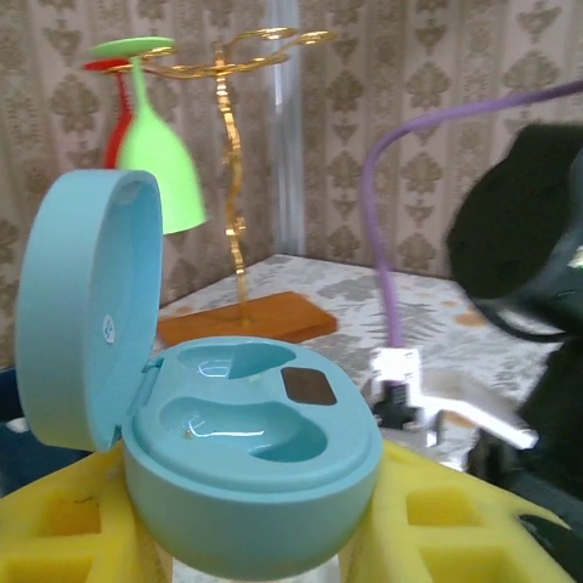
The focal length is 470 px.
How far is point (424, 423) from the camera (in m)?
0.22
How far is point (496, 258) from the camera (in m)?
0.17
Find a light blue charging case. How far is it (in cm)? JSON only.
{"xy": [252, 440], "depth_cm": 7.3}
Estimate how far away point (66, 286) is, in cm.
5.1
